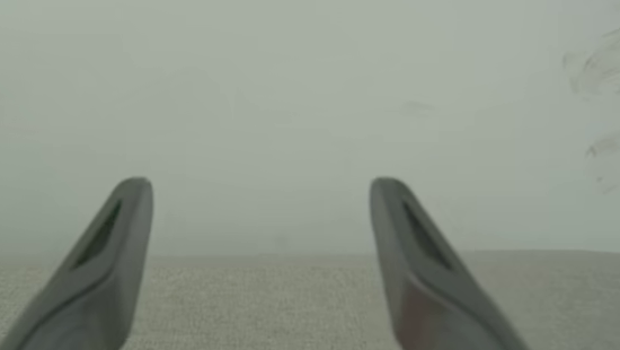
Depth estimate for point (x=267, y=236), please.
0.635 meters
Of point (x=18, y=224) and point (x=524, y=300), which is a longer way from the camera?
point (x=18, y=224)
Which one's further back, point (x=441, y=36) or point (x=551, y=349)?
point (x=441, y=36)
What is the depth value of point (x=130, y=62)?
0.551 meters
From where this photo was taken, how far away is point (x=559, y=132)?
0.607 meters
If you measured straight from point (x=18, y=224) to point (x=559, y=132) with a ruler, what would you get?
0.611 meters
